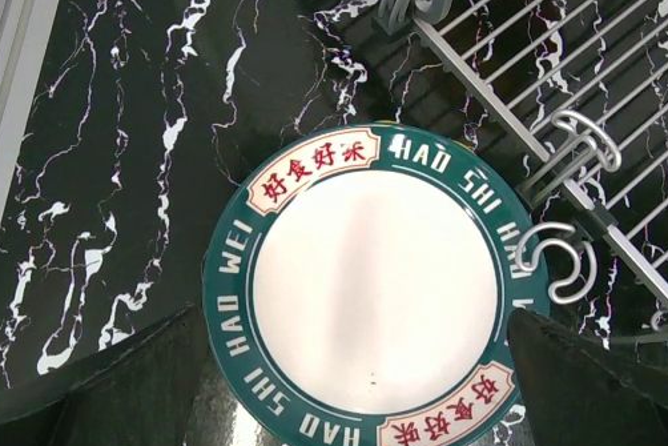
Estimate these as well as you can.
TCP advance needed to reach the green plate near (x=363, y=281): 111 millimetres
